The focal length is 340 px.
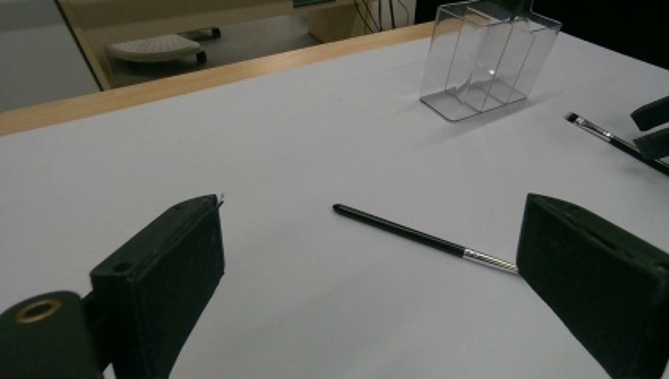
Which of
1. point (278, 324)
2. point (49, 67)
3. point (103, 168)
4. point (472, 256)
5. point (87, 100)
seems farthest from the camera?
point (49, 67)

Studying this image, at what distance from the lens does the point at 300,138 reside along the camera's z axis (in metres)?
0.34

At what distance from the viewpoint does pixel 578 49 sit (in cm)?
52.0

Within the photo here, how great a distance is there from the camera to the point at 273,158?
0.32 m

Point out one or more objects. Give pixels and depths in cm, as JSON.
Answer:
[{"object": "long black brush", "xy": [418, 236], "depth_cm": 25.1}]

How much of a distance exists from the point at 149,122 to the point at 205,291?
0.32 m

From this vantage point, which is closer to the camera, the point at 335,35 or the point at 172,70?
the point at 172,70

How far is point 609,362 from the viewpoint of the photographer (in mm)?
64

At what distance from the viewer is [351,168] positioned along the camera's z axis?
0.31 meters

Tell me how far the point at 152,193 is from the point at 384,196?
19.0 centimetres

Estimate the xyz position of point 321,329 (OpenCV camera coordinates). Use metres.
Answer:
(-0.008, 0.083, 0.203)

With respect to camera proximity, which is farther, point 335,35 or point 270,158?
point 335,35

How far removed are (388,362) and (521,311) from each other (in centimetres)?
9.2

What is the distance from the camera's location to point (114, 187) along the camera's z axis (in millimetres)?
283

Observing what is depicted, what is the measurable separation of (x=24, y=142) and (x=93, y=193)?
0.380 ft

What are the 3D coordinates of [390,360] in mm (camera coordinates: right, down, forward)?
(31, 96, 191)

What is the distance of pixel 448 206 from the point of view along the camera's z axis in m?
0.28

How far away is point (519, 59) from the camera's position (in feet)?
1.14
